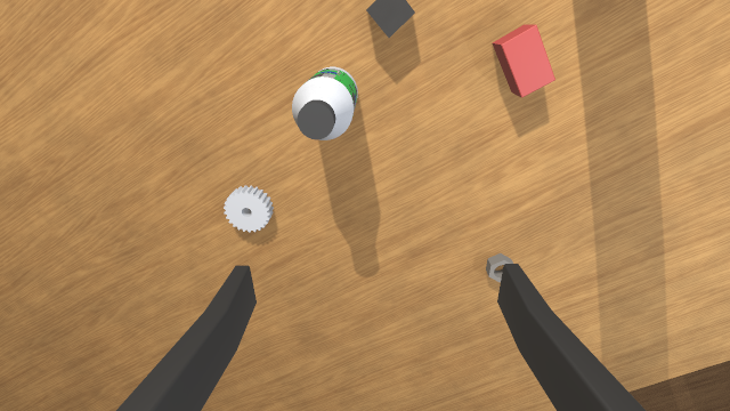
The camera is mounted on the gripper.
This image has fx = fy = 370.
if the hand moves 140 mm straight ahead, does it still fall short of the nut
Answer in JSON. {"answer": true}
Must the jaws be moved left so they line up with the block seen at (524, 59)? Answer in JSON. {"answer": false}
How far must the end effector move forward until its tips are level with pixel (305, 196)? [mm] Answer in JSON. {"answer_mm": 321}
